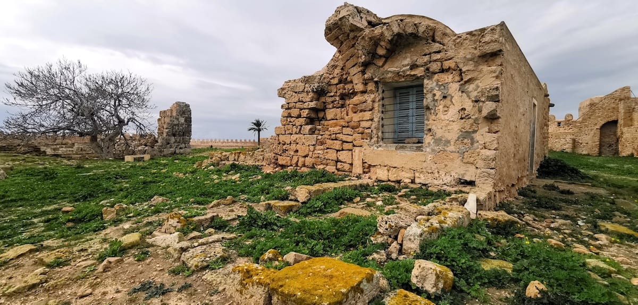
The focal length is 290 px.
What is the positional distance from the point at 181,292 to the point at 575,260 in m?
4.05

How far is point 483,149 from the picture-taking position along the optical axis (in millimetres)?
5953

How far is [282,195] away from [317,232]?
2182mm

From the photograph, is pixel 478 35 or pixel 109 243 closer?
pixel 109 243

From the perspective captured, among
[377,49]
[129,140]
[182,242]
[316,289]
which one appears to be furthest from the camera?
[129,140]

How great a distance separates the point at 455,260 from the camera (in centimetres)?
300

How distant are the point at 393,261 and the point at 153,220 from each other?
417 centimetres

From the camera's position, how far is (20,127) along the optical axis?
604 inches

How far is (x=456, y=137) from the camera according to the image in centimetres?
632

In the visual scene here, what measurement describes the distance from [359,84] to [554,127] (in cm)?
2404

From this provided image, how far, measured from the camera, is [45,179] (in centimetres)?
891

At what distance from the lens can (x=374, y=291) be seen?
234cm

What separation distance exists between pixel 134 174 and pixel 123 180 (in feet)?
4.12

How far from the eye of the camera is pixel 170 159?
1484cm

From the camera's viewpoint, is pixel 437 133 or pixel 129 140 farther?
pixel 129 140

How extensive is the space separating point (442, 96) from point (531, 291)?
4.77 metres

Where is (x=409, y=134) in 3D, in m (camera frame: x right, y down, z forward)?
(2.32, -0.47, 7.52)

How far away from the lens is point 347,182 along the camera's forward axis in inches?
275

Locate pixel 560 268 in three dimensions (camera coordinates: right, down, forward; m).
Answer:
(2.38, 1.14, 2.90)

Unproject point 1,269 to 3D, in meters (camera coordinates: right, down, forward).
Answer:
(-3.69, 1.36, 3.42)

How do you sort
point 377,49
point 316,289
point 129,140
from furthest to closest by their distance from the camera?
point 129,140 → point 377,49 → point 316,289

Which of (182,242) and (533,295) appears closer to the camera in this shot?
(533,295)

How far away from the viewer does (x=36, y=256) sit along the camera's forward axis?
3.72 m
